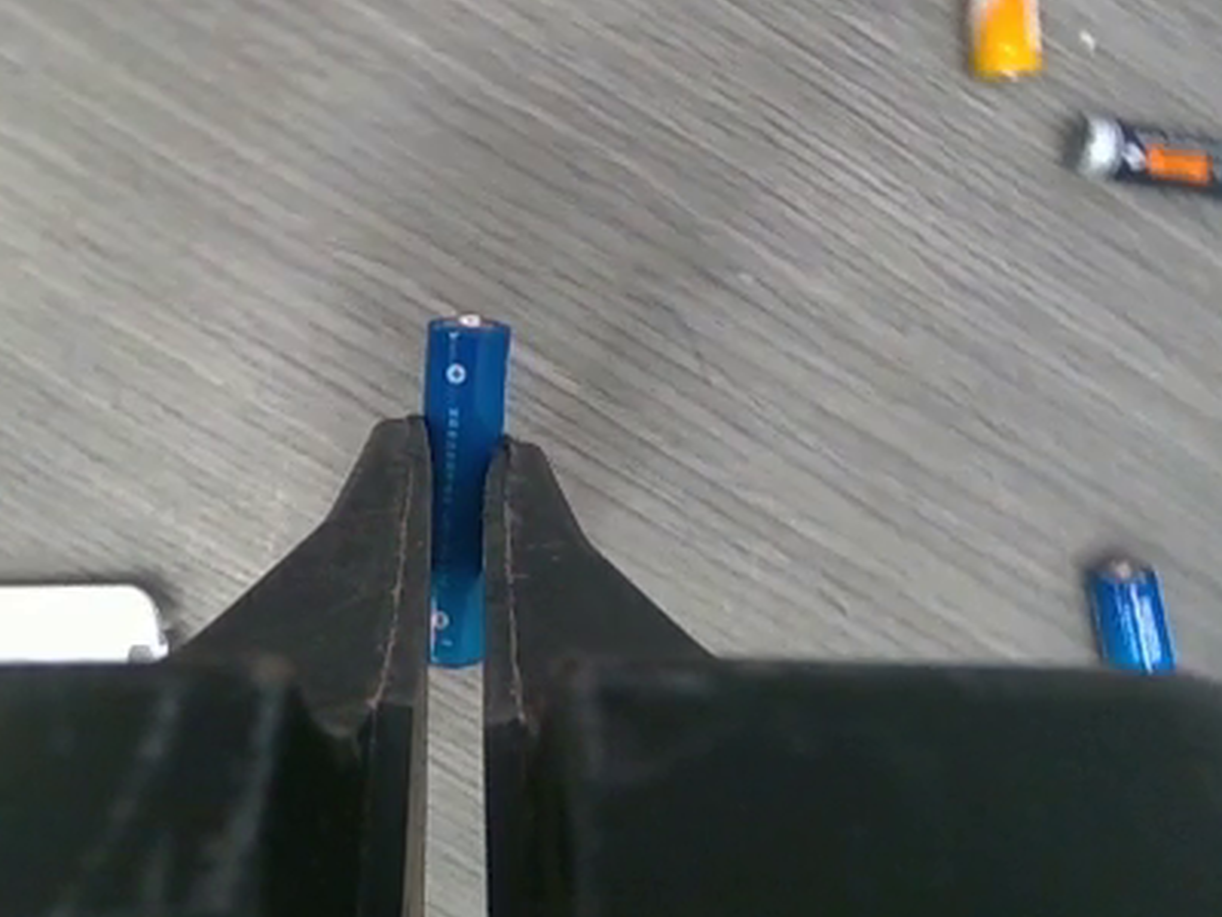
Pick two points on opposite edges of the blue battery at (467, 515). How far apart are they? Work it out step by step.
True size ≈ 4.1 cm
Opposite edges: (467, 316), (467, 664)
Apparent size = 664 − 316 = 348 px
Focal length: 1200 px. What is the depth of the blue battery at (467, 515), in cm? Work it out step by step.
Depth = focal length × true size ÷ apparent size = 1200 × 4.1 ÷ 348 = 14.1 cm
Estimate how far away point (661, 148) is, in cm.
19.7
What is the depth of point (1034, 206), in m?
0.199
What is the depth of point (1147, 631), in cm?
19.4
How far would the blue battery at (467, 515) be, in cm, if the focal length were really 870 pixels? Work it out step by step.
Depth = focal length × true size ÷ apparent size = 870 × 4.1 ÷ 348 = 10.2 cm
